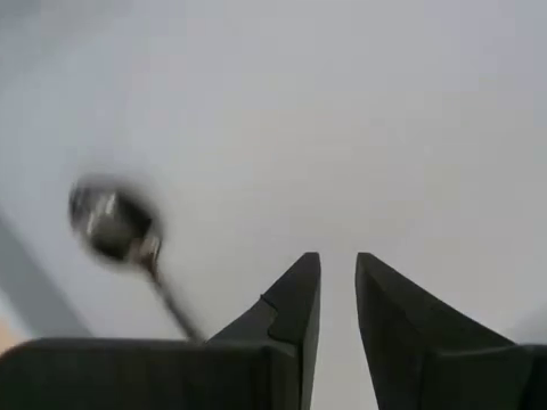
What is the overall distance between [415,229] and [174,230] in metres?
0.138

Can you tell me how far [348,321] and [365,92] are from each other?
0.134 m

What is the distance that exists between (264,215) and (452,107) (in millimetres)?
126

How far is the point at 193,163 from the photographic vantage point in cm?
20.3

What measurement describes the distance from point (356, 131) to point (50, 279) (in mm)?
184

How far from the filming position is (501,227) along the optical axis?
215 millimetres

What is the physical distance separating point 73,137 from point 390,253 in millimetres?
184

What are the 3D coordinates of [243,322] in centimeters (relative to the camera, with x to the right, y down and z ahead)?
(-0.5, 2.1, 6.6)

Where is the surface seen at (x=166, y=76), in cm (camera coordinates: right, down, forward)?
(-5.6, -6.7, 19.9)

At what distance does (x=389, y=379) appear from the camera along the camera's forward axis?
7.3 centimetres

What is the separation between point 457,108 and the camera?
20.8 cm

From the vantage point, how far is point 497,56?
206 millimetres

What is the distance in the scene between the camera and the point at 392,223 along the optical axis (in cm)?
21.2

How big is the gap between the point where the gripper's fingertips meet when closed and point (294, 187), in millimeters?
103

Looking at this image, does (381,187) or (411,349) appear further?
(381,187)

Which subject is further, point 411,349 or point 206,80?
point 206,80

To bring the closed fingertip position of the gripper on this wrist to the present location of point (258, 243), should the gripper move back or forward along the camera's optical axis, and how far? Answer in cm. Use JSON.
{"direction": "forward", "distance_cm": 10.1}

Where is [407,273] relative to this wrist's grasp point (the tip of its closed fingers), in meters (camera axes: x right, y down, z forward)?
(0.063, 0.021, 0.107)

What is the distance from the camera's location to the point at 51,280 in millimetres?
203

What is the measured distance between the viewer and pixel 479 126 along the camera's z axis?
8.24 inches

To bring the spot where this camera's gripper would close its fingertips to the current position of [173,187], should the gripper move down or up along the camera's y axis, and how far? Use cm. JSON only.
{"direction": "up", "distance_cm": 3.0}

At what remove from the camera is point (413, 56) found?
0.204 m

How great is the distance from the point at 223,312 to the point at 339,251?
0.075 metres

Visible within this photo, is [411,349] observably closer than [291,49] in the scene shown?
Yes

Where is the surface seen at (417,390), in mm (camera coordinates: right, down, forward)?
(24, 31, 59)
